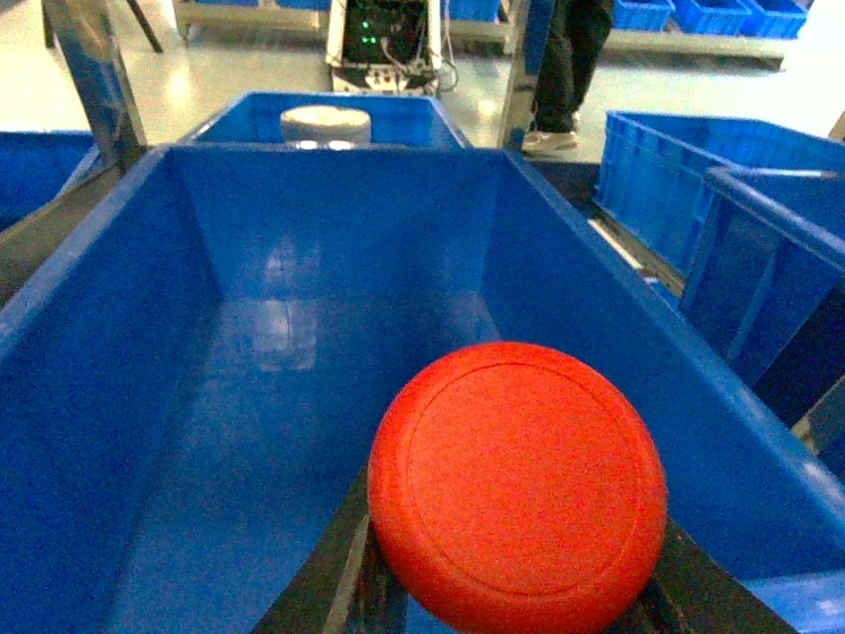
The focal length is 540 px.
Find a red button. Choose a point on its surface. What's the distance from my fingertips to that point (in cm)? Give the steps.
Where the fingertips would meet: at (480, 449), depth ≈ 10.0 cm
Red button: at (518, 482), depth ≈ 6.4 cm
Forward = object depth − fingertip depth = 6.4 − 10.0 = -3.6 cm
Right of the fingertips ≈ 0.1 cm
Down from the fingertips ≈ -0.4 cm
Distance = √(forward² + right² + down²) = √((-3.6)² + 0.1² + (-0.4)²) = 3.6 cm
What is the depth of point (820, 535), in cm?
20.0
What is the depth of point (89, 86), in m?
0.818
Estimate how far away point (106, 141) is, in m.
0.887
